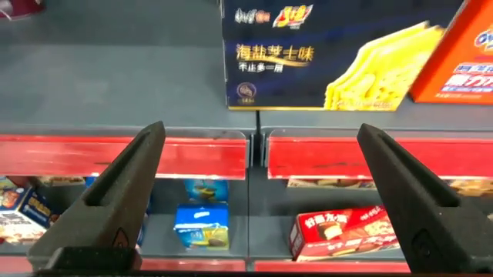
Which has the lower depth value, the orange box @ <454, 80> or the red box @ <336, 233>?
A) the orange box
B) the red box
A
Before I do anything, I need to know how wide the small blue box @ <202, 219> is.
A) 30.1 inches
B) 3.8 inches
C) 7.6 inches
D) 15.1 inches
B
